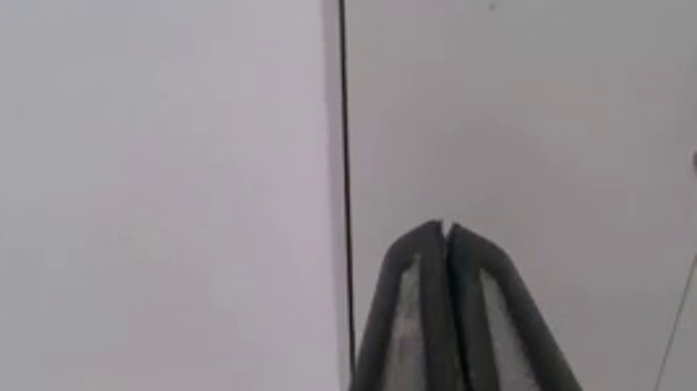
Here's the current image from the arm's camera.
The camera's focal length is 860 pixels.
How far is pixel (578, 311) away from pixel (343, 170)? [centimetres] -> 20.2 cm
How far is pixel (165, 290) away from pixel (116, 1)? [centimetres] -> 31.1 cm
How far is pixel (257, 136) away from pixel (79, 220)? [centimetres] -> 20.3 cm
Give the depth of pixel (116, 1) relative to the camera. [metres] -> 0.727 m
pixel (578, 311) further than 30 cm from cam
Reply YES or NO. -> YES
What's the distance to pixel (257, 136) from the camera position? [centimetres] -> 79.5 cm
